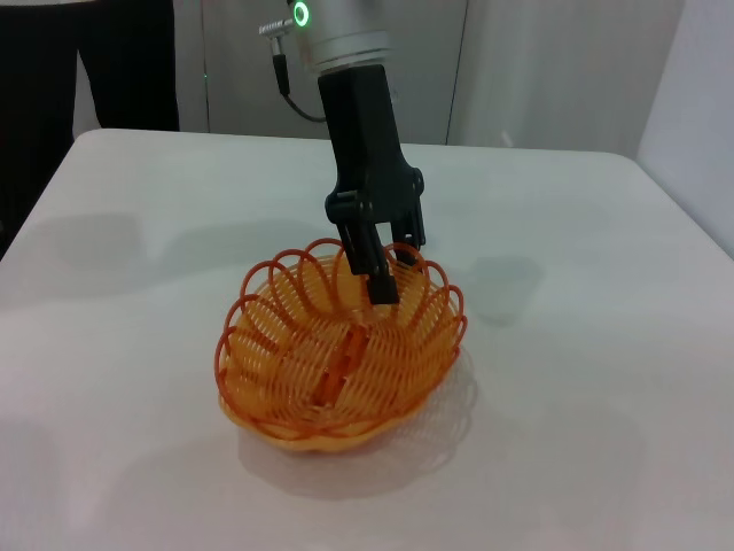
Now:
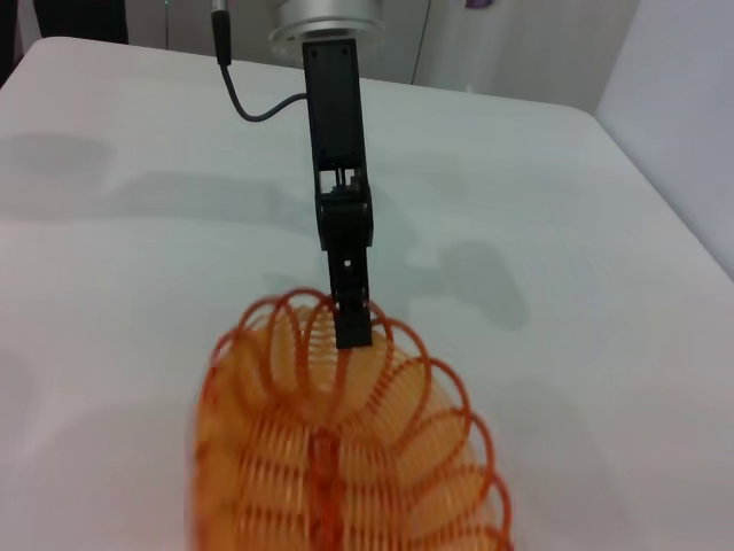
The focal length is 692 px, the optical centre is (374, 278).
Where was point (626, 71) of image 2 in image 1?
[663, 117]
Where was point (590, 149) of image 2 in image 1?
[631, 198]
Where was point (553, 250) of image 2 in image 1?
[601, 308]
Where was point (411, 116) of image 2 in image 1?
[445, 178]
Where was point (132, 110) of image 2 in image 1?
[172, 195]
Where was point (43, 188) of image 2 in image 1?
[87, 279]
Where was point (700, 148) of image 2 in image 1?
out of view
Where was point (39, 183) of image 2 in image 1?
[84, 274]
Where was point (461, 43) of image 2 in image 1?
[493, 97]
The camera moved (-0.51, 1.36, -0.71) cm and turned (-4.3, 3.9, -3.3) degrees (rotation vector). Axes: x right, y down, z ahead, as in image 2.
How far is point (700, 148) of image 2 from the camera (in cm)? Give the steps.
Match in image 1: out of view, so can't triangulate
Depth ≈ 66.2 cm
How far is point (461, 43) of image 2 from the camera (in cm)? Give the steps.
Match in image 1: (493, 97)
Lens distortion: small
Without the rotation = (493, 97) rotated by (4.3, -3.9, 3.3) degrees = (459, 48)
Shift in y = 48 - 43 = 5 px, too small to triangulate
Depth ≈ 148.4 cm
